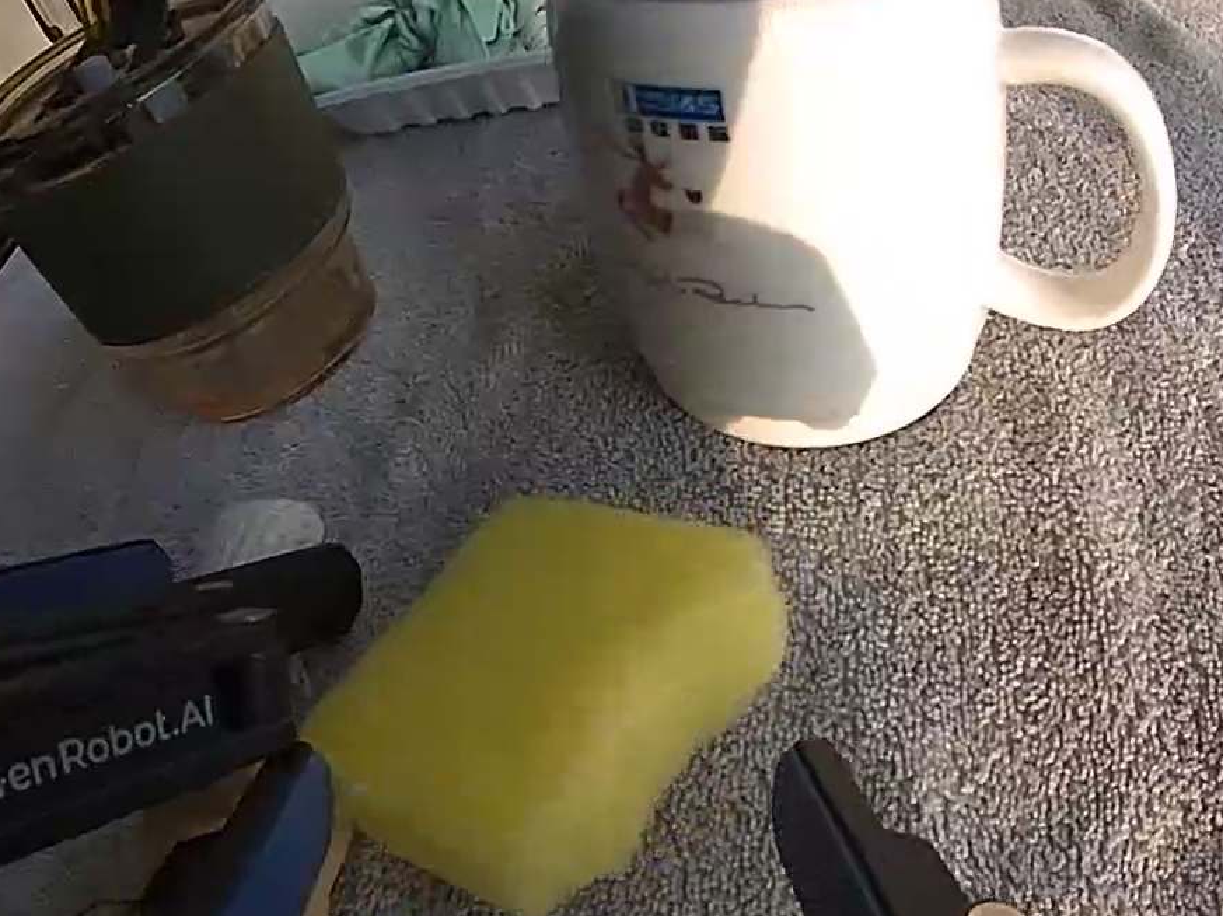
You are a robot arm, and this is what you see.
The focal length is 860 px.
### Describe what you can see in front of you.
I see a soft, rectangular sponge lying on a textured cloth near my gripper fingers, with a handled mug standing behind it in bright sunlight. To the left is a glass container with a dark sleeve around it, and a tray holding something light green is at the back.

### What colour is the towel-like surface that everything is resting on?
The towel-like surface is grey.

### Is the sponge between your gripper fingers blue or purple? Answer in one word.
Yellow.

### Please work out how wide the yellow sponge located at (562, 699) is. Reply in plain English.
My estimate is 7.0 cm.

